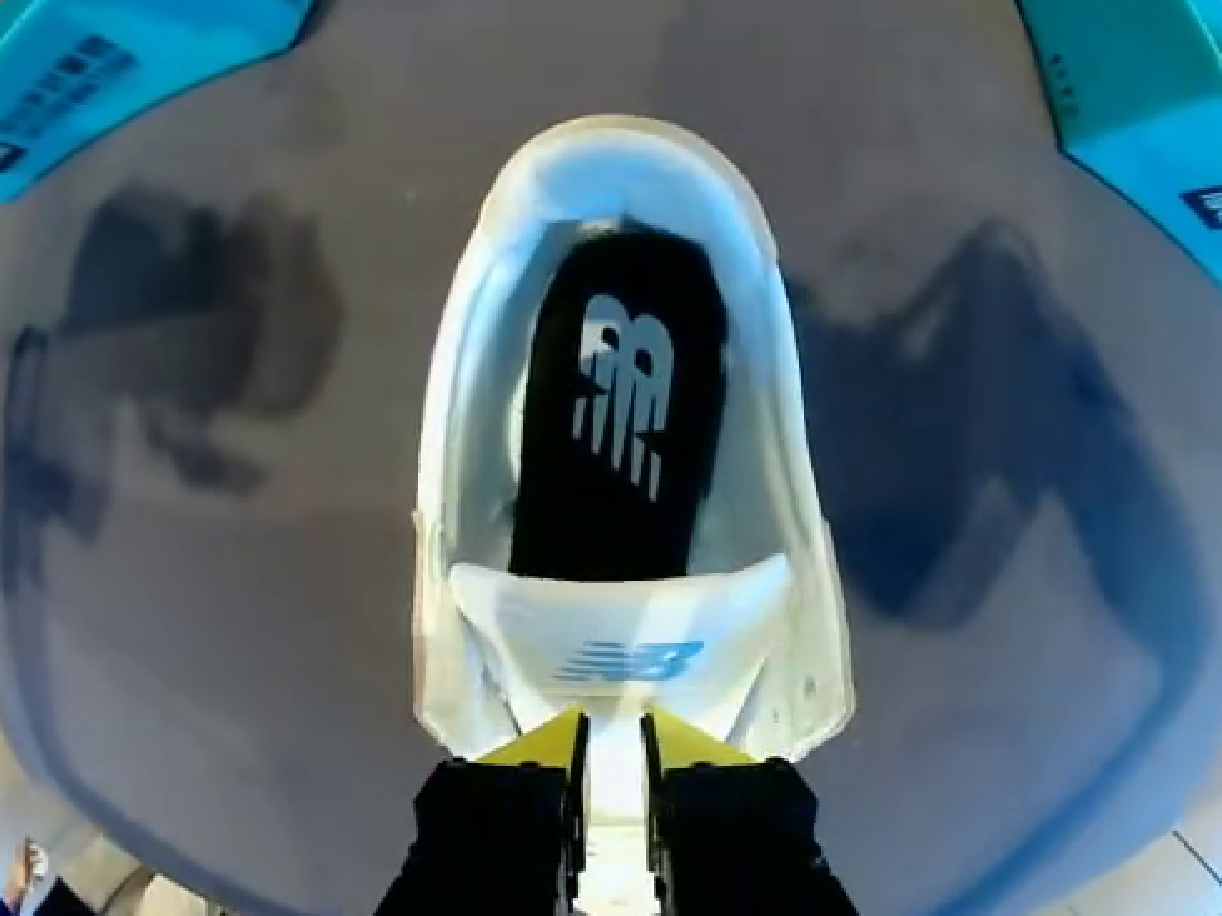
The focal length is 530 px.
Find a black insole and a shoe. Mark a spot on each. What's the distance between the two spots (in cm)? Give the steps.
Black insole: at (624, 366), depth: about 14.8 cm
Shoe: at (624, 551), depth: about 16.1 cm
Gap in the image plane: about 5.4 cm
Depth gap = 16.1 - 14.8 = 1.3 cm
Straight-line distance = sqrt(gap in the image plane^2 + depth gap^2) = sqrt(5.4^2 + 1.3^2) = 5.6 cm
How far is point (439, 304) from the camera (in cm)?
18.1
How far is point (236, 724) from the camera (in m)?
0.227
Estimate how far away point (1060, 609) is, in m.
0.221
